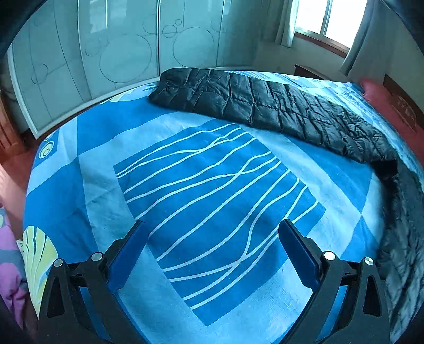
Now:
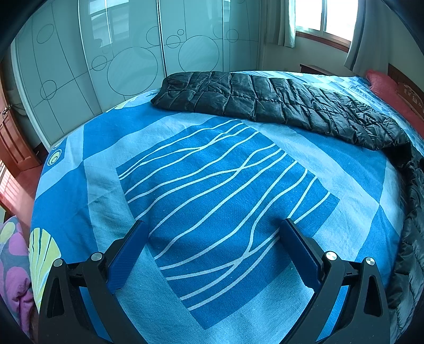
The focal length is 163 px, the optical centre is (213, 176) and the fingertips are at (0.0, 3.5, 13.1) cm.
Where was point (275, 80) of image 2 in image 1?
[272, 85]
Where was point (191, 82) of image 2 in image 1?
[190, 80]
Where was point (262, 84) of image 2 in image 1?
[260, 88]
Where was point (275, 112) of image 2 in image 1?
[272, 120]
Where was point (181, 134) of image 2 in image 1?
[180, 135]
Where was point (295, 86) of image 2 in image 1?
[291, 92]
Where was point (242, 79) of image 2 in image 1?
[241, 81]
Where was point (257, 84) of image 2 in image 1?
[255, 87]
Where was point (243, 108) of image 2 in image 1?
[242, 113]
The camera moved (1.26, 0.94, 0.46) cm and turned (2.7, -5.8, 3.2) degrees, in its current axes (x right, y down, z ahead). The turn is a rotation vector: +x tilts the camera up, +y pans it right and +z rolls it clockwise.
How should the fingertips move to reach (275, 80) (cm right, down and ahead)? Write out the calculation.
Same point in image 1: (272, 85)
Lens distortion: too large to triangulate
Depth ≈ 23.3 cm
Right of the camera ≈ 10.9 cm
Down from the camera ≈ -16.8 cm
Offset = (right, down, depth) − fingertips = (10.9, -16.8, 23.3) − (0.0, 3.5, 13.1) = (10.9, -20.3, 10.2) cm
Between the fingers? no
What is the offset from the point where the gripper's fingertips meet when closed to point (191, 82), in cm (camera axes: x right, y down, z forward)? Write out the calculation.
Same point in image 1: (190, 80)
Lens distortion: too large to triangulate
Depth ≈ 22.0 cm
Right of the camera ≈ -3.4 cm
Down from the camera ≈ -14.6 cm
Offset = (right, down, depth) − fingertips = (-3.4, -14.6, 22.0) − (0.0, 3.5, 13.1) = (-3.4, -18.1, 8.9) cm
Between the fingers? no
